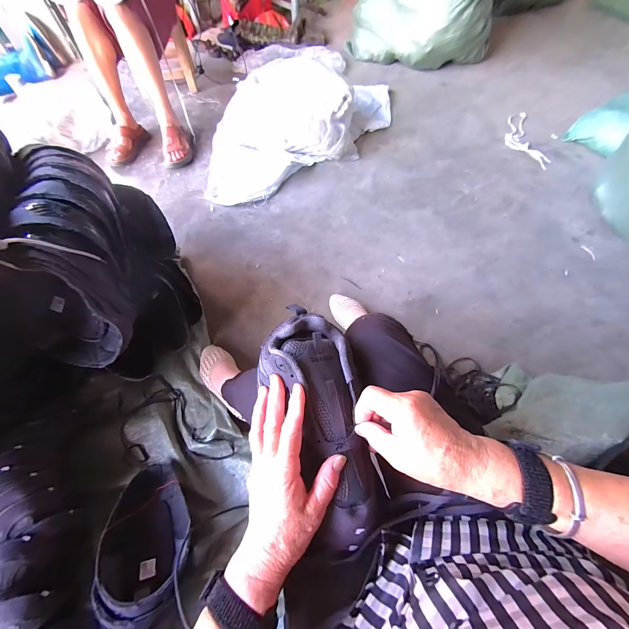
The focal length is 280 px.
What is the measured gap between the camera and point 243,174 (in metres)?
1.14

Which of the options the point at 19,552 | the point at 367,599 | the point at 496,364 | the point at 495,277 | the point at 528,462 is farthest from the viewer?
the point at 495,277

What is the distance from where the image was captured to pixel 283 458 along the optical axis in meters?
0.27

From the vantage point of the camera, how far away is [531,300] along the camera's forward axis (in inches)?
36.40

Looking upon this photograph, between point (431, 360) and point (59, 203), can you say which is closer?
point (59, 203)

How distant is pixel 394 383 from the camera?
0.34 m

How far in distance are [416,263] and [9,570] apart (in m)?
1.14

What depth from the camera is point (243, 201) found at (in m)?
1.09

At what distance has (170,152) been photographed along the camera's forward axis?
115.5 cm

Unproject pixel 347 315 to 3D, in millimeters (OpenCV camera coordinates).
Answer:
(96, 2, 808)

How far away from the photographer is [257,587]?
0.23 metres

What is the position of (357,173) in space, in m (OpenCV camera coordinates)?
(0.183, -0.599, 1.190)

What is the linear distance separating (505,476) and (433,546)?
110 mm

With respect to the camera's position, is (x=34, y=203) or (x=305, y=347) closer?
(x=305, y=347)

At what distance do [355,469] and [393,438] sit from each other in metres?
0.06

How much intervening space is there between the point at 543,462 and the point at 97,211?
74.0cm

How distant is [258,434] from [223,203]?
3.300ft

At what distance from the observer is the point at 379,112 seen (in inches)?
56.45

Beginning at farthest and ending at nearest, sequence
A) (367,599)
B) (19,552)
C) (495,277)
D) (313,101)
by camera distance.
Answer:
(313,101) → (495,277) → (19,552) → (367,599)

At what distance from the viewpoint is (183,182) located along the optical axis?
3.794 feet

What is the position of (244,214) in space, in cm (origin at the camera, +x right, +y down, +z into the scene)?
(-26.5, -37.9, 106.6)

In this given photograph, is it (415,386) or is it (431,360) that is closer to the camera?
(415,386)

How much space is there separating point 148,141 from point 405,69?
147.8 centimetres
